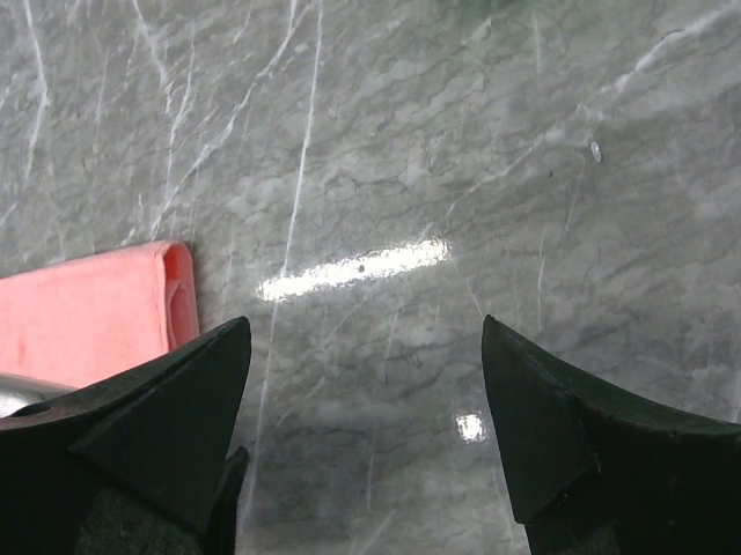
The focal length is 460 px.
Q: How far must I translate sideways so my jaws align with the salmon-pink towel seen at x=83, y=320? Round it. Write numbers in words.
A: Left by twenty centimetres
